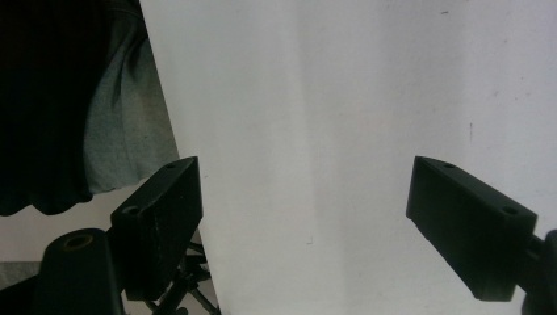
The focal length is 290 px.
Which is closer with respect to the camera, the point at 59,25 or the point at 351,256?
the point at 351,256

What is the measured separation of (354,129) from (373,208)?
6.8 cm

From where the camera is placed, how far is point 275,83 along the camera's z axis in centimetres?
22.5

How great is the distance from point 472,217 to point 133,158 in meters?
0.350

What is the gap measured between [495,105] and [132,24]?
0.403 m

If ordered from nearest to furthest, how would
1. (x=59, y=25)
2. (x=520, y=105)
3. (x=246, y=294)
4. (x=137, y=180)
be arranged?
(x=520, y=105) → (x=246, y=294) → (x=59, y=25) → (x=137, y=180)

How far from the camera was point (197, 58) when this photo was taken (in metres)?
0.228

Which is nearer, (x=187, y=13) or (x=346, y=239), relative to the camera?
(x=187, y=13)

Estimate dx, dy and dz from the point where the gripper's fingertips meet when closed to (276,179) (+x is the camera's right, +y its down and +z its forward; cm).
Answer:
(-1.0, 1.2, 12.9)

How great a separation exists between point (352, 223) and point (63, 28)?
358 millimetres

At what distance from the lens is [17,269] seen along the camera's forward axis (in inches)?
46.60

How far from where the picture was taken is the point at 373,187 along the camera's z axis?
233 mm

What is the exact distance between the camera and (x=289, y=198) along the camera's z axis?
0.799ft

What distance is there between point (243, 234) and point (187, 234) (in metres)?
0.170

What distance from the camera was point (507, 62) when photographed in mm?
202

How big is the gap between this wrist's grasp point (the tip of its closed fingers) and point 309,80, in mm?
128

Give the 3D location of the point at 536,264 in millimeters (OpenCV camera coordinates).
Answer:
(56, 23, 62)

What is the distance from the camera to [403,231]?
0.238 metres

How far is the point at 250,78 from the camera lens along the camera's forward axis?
0.742 ft

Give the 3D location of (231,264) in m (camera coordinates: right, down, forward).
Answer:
(-0.043, 0.099, 0.263)

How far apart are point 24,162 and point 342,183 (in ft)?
1.146

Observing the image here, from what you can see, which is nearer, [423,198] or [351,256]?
[423,198]

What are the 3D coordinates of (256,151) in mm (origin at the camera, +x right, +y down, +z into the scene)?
(-18, -5, 238)

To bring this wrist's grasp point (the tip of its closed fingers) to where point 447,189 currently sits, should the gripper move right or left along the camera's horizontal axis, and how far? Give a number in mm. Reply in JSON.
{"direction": "right", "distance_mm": 39}

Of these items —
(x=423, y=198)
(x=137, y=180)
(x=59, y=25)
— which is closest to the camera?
(x=423, y=198)

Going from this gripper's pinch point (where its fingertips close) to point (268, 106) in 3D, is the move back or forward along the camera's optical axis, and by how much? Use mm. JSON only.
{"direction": "forward", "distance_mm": 117}

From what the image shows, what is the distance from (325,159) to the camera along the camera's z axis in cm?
23.3
